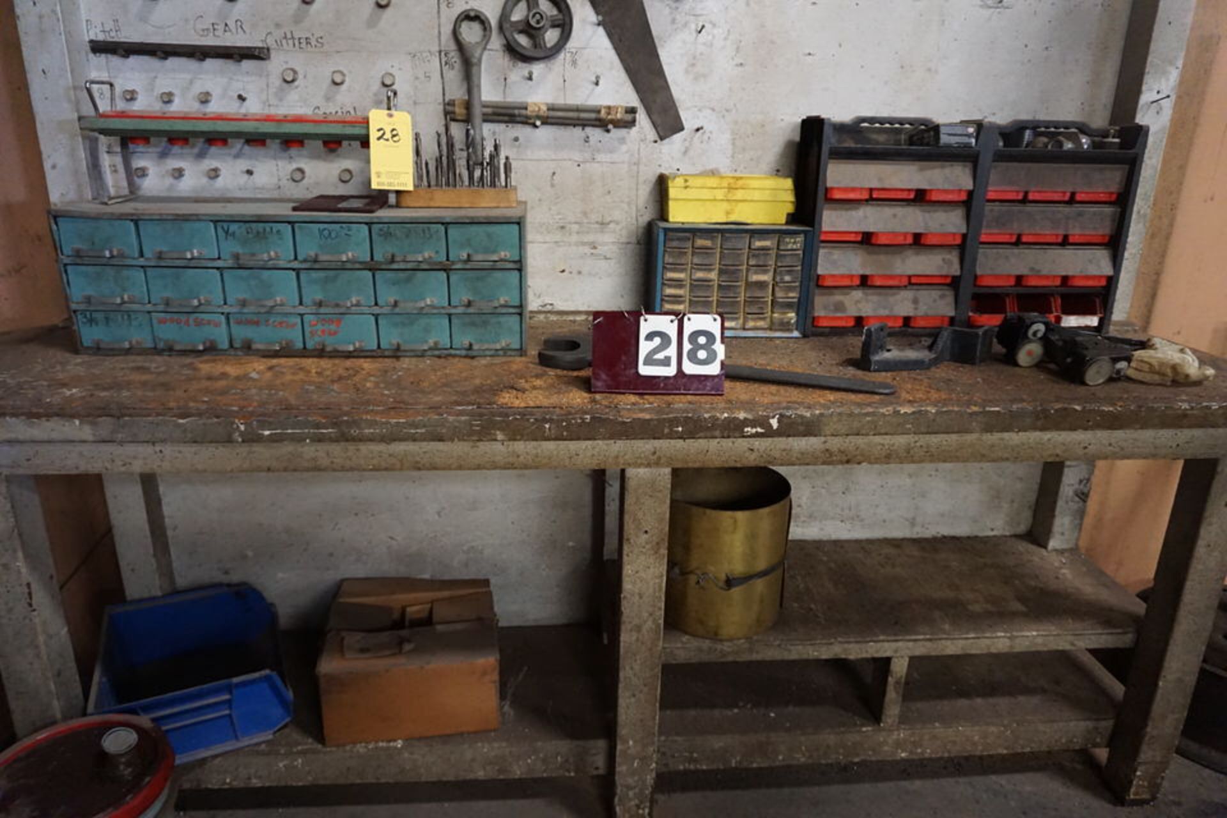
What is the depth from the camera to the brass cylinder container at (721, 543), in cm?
164.4
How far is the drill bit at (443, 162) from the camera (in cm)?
175.5
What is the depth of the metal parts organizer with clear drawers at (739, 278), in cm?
178.0
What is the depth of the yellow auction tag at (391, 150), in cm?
157.9
